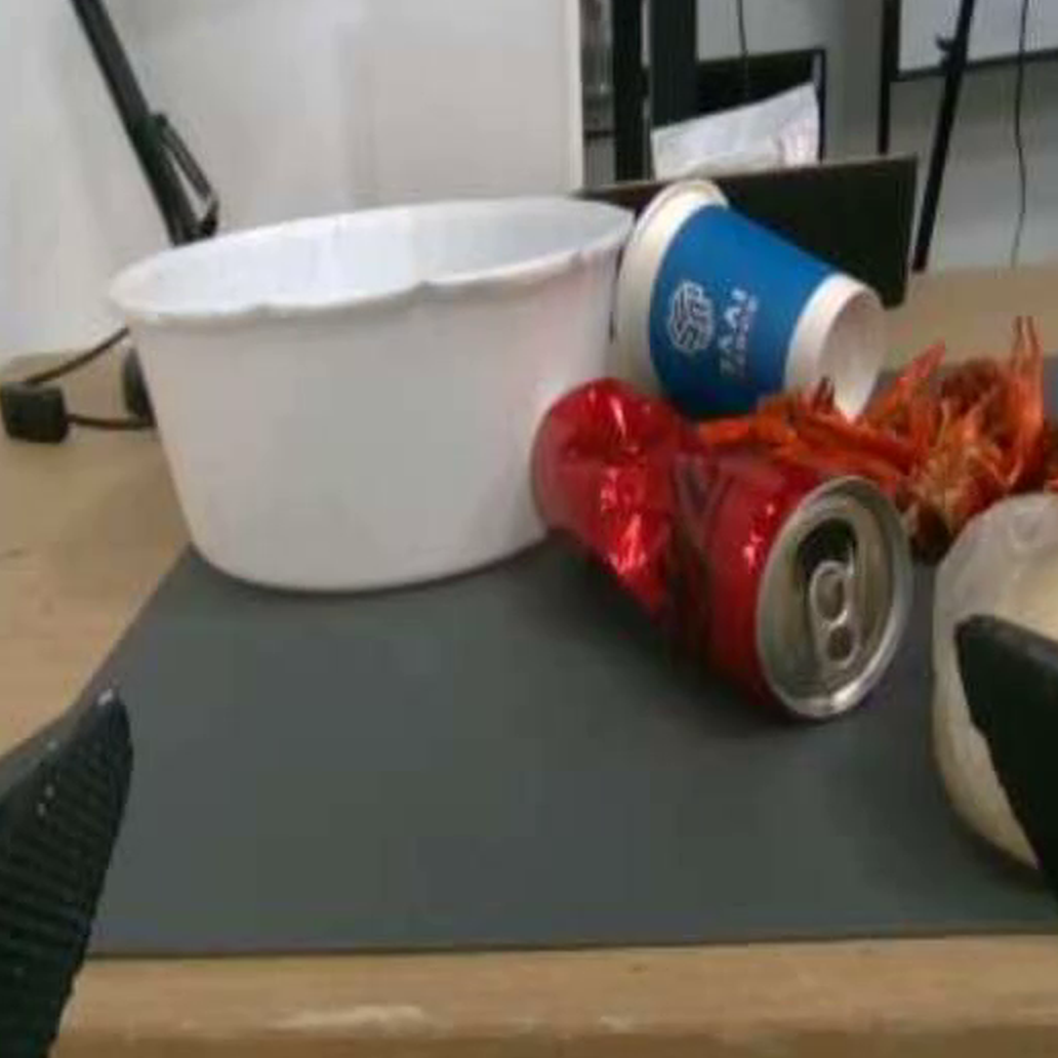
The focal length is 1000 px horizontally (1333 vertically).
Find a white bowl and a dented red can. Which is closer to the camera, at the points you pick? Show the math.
White bowl: pixel (353, 372), depth ≈ 34.6 cm
Dented red can: pixel (771, 562), depth ≈ 26.8 cm
Compare the depths: 26.8 < 34.6
Closer: dented red can
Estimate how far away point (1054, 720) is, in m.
0.10
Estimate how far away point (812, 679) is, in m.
0.28
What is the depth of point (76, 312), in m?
0.86
